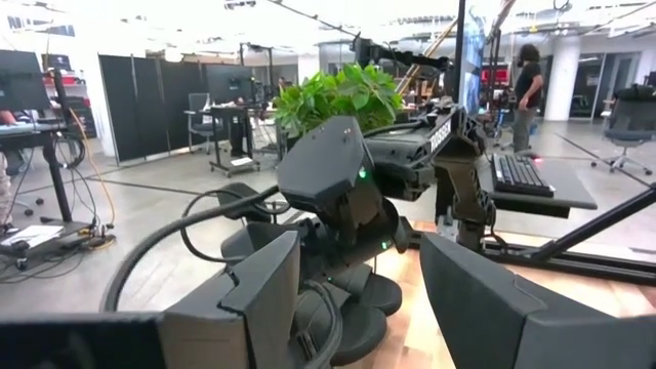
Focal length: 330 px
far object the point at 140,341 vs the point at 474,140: point at 474,140
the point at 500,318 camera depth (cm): 6
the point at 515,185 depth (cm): 103
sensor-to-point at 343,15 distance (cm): 507
